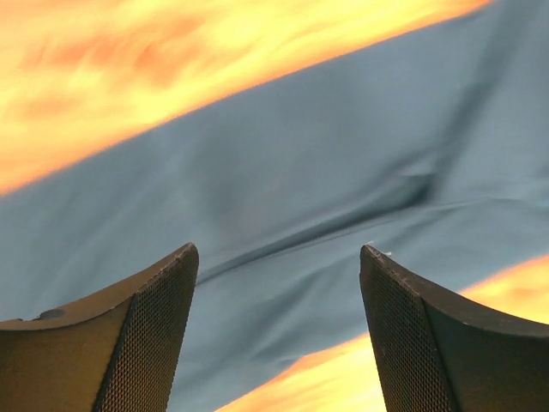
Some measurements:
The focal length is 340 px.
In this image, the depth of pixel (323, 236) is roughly 28.9 cm.
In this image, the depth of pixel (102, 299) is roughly 8.6 cm.
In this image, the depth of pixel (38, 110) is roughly 26.2 cm.
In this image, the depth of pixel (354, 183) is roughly 29.2 cm.
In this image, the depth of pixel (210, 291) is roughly 28.3 cm.
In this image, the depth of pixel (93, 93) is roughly 26.6 cm.
